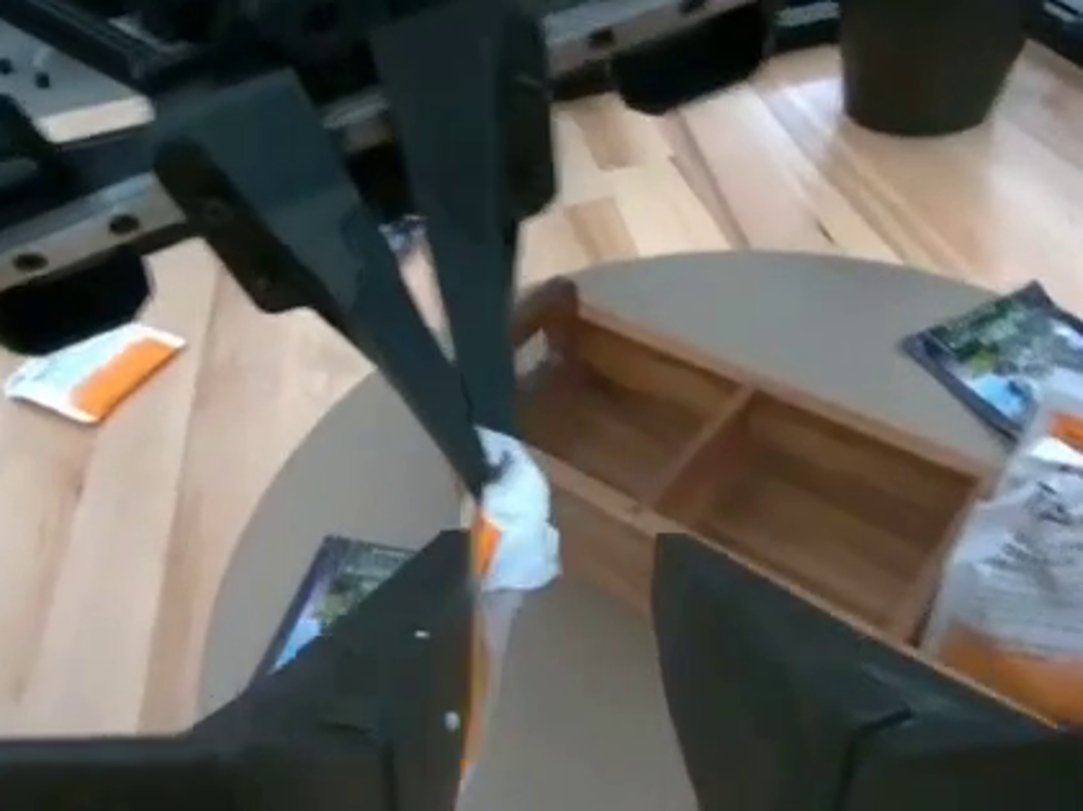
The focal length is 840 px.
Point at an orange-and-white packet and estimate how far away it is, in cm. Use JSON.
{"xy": [86, 377], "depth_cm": 42.5}
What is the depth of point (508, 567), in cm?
12.1
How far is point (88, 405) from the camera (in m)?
0.408
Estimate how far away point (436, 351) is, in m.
0.135
